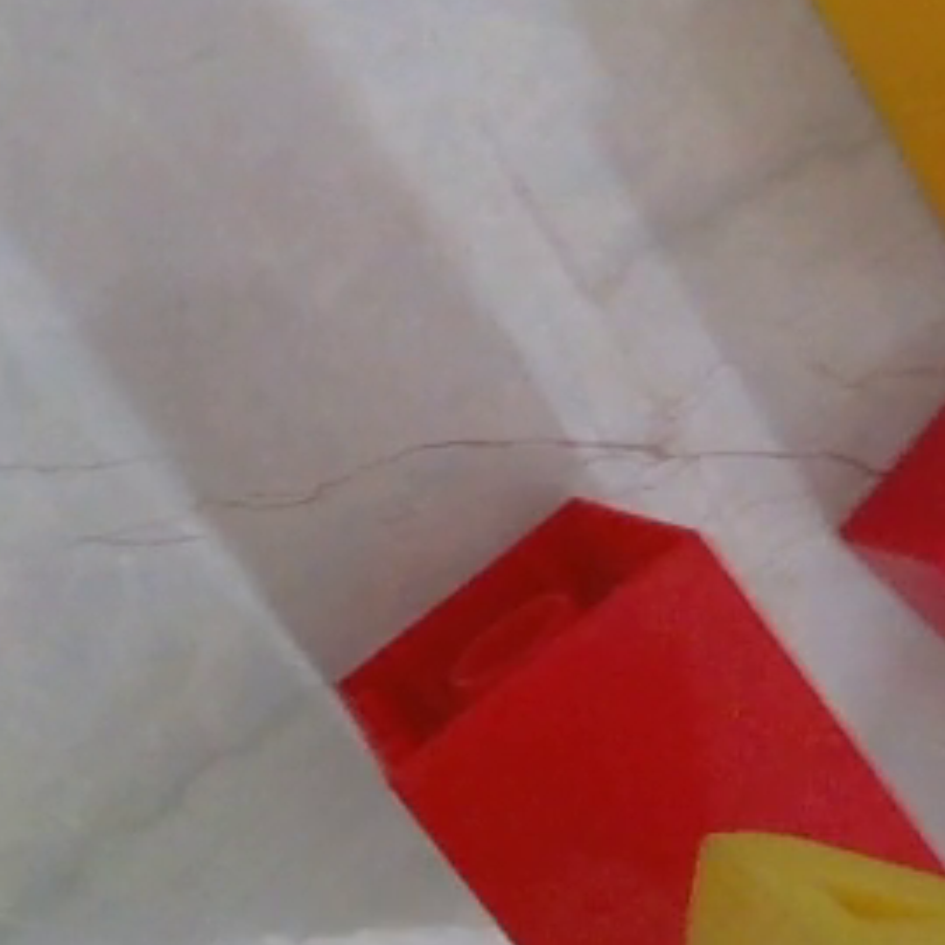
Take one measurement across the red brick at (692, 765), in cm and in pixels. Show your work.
Real size: about 3.2 cm
Edge pixels: (496, 919), (808, 675)
Size in the image = sqrt((808 - 496)^2 + (919 - 675)^2) = 396 px
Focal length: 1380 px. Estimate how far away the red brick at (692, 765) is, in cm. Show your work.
Depth = focal length * real size / size in the image = 1380 * 3.2 / 396 = 11.2 cm
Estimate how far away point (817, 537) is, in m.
0.141
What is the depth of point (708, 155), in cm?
14.0
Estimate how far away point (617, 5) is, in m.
0.139
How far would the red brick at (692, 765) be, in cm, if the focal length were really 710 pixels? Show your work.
Depth = focal length * real size / size in the image = 710 * 3.2 / 396 = 5.7 cm
